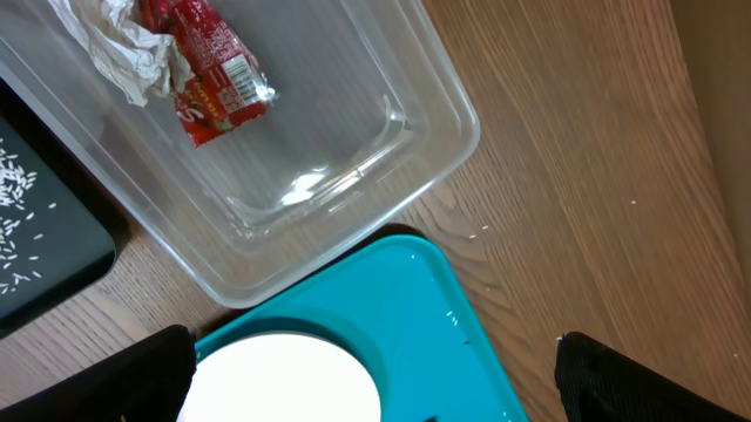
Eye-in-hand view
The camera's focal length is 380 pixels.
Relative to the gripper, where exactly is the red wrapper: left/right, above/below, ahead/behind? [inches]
left: 4.0, up: 1.2 and forward: 7.9

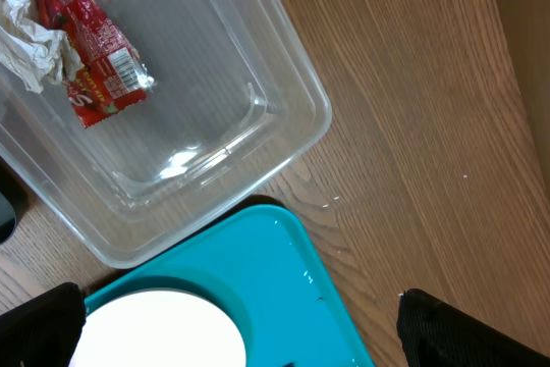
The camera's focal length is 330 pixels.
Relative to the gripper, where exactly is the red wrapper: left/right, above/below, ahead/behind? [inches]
left: 4.1, up: 1.1 and forward: 7.8

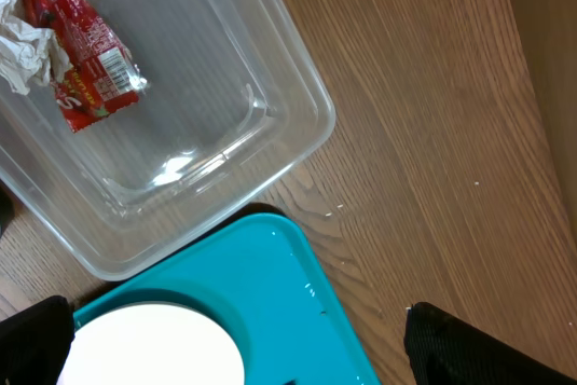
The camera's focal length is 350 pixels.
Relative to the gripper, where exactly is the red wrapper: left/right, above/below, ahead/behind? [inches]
left: 4.1, up: 1.2 and forward: 7.8

